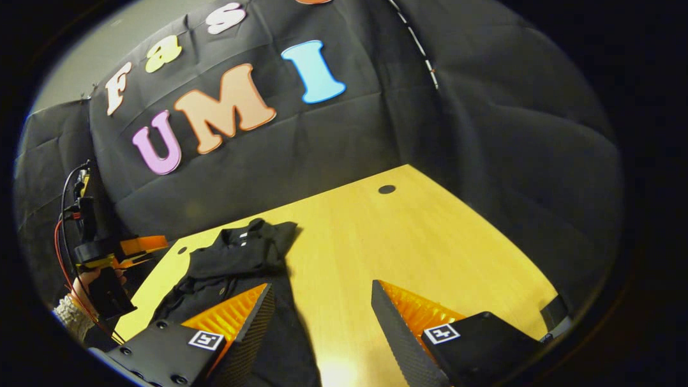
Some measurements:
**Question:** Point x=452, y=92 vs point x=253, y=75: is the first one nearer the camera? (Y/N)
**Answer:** N

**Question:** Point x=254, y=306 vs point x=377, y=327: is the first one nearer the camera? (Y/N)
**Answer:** Y

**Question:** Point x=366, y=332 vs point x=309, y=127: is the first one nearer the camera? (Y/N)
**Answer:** Y

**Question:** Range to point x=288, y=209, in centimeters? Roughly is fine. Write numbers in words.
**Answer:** Seventy-four centimetres

